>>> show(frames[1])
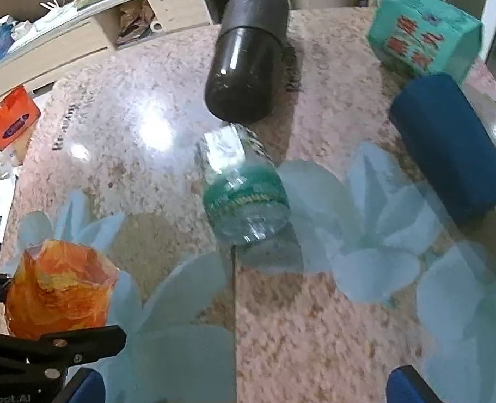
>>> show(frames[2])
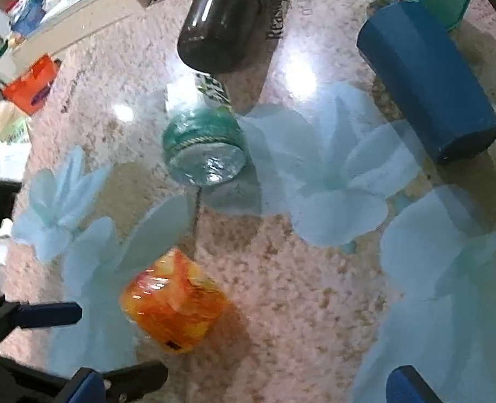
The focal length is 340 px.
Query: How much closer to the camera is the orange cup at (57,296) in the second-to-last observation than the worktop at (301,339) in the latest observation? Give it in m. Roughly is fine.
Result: 0.07 m
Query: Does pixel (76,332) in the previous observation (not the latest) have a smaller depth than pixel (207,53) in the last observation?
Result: Yes
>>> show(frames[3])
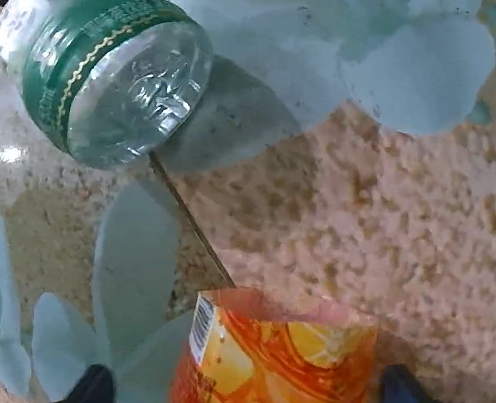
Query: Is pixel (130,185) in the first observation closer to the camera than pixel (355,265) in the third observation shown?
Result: No
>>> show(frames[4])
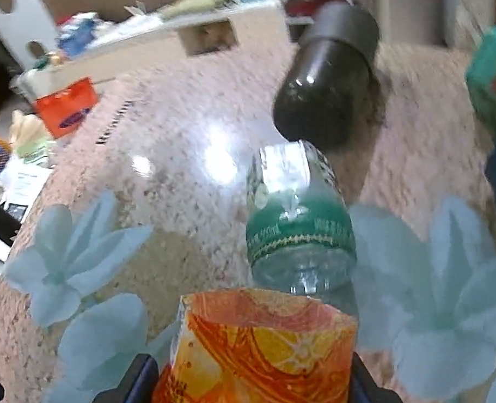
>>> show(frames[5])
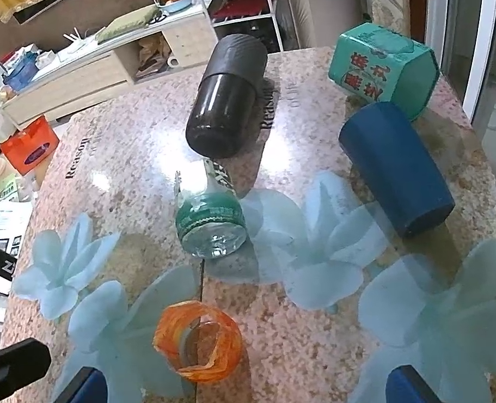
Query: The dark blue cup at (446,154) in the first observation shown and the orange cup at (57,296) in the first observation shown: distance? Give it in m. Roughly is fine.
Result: 0.28 m
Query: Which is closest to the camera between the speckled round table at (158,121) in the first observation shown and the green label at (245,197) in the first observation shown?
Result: The green label
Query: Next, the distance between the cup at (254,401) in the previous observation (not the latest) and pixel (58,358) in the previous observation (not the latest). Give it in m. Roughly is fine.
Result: 0.24 m
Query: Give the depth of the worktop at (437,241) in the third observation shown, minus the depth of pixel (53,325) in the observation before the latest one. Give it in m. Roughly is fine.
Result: -0.13 m
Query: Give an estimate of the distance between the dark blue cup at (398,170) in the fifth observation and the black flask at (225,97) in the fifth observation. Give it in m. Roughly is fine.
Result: 0.21 m
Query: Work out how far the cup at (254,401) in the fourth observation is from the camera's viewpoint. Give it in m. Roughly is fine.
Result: 0.07 m
